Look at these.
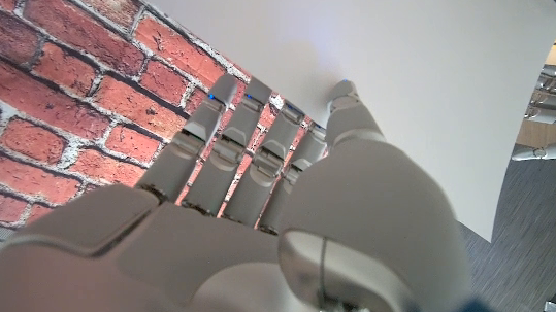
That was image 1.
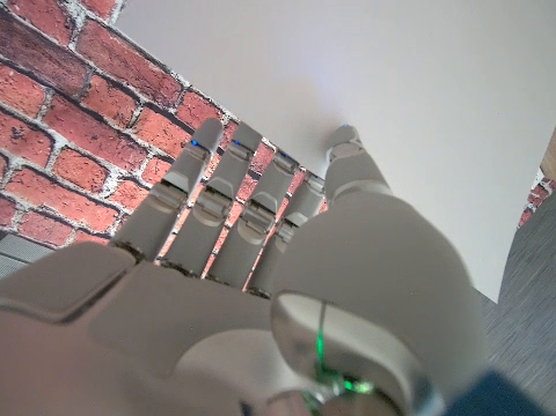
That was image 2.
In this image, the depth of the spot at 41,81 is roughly 42.0 centimeters.
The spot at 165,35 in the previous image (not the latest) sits 45.1 centimeters from the camera.
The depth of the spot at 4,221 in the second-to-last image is 40.4 centimeters.
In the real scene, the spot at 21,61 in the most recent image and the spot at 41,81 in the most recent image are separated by 3.3 centimeters, point to point.
